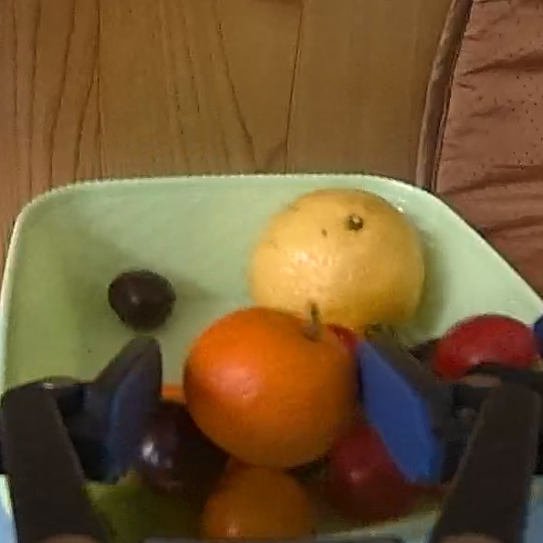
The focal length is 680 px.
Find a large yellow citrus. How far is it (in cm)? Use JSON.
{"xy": [337, 263], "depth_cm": 23.1}
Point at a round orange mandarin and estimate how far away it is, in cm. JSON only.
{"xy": [269, 383], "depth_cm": 13.5}
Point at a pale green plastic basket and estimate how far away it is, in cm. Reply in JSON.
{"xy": [35, 240], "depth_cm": 23.2}
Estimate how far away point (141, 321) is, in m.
0.257
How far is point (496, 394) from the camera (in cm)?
9.7
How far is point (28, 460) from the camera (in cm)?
7.6
